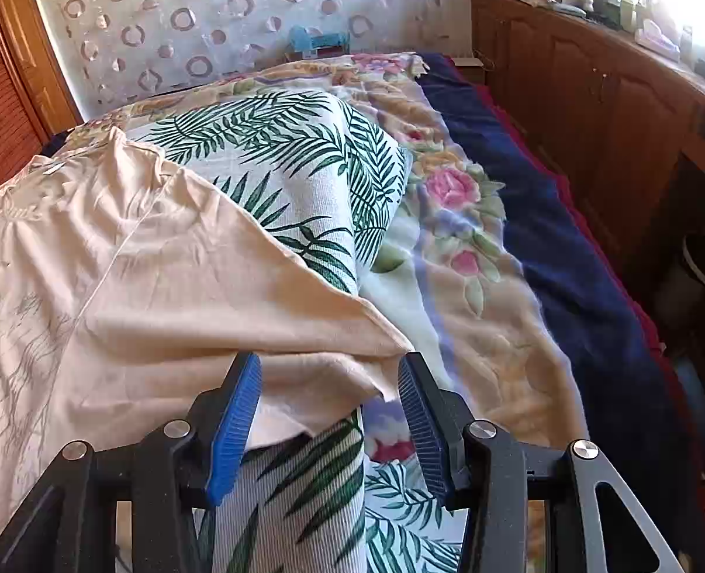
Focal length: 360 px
[INFO] point 463,200 camera distance (centimetres): 64.6
[INFO] excess range of point 581,167 relative to point 116,414 (centimetres): 88.8
[INFO] measured depth of point 167,190 (centimetres): 28.5
[INFO] point 66,256 → point 116,414 length (centimetres): 16.3
[INFO] depth reading for point 66,256 (centimetres): 24.1
[INFO] distance camera to point 445,418 (centimetres): 8.4
[INFO] camera range to point 335,259 (centimetres): 24.1
[INFO] real distance point 335,259 to point 167,190 (centimetres): 17.2
